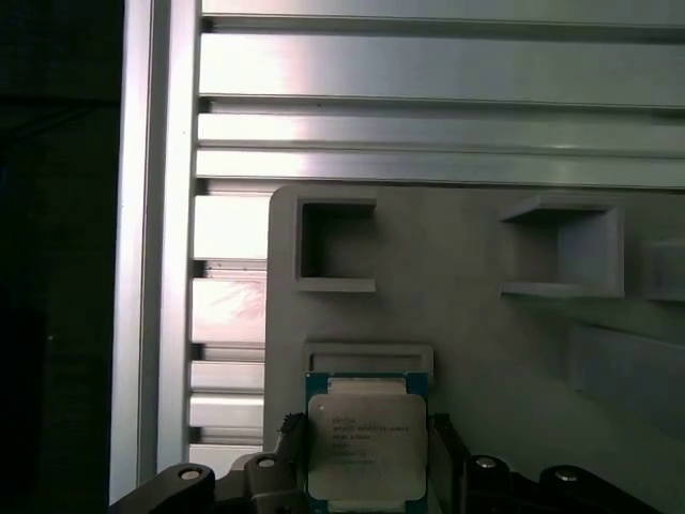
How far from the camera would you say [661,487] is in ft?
0.644

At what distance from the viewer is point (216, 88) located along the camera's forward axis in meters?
0.206

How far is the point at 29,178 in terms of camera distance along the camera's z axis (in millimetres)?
1040

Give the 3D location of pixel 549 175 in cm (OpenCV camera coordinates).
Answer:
(10.1, -4.3, 20.4)

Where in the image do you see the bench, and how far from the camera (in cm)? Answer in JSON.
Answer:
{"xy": [427, 64], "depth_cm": 20.5}

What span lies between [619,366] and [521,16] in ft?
0.549

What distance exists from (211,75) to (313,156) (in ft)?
0.210

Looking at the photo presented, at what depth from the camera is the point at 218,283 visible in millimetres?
204

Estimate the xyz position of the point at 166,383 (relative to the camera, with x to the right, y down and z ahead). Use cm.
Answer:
(-8.4, 5.8, 20.3)

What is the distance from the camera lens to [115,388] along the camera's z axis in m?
0.202

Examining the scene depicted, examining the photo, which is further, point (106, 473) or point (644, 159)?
point (106, 473)

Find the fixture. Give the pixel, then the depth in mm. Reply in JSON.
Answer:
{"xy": [461, 288], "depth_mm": 197}

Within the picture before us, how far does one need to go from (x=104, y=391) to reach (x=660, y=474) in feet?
3.694

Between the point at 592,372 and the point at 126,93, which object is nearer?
the point at 592,372

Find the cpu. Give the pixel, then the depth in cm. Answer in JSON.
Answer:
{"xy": [368, 437], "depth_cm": 15.1}

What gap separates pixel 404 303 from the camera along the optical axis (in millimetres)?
197

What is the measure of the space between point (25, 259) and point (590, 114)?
1233 millimetres

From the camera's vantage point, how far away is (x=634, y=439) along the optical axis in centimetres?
19.7

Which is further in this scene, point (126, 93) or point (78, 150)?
point (78, 150)

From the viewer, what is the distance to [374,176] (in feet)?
0.672
